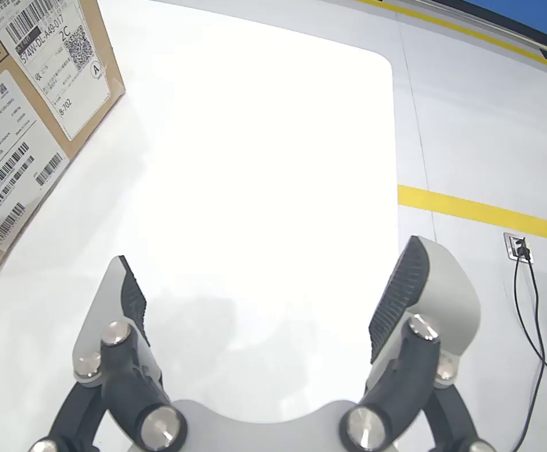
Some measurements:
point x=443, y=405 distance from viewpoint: 7 cm.
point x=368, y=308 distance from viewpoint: 23 cm.
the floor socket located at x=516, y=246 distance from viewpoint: 106 cm.
